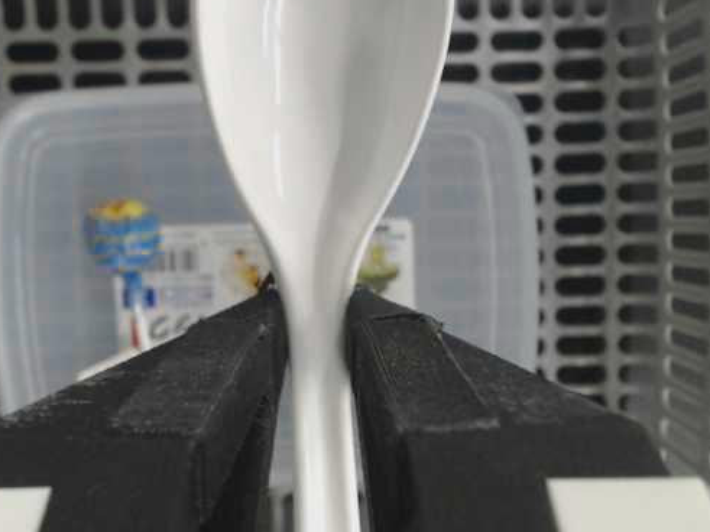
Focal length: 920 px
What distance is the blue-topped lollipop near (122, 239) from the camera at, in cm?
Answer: 32.2 centimeters.
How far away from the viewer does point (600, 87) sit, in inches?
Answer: 17.1 inches.
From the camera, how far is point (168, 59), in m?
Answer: 0.424 meters.
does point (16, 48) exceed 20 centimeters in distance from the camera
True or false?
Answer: True.
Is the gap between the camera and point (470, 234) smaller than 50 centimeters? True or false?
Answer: True.
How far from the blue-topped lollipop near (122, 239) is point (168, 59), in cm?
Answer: 13.4 centimeters.
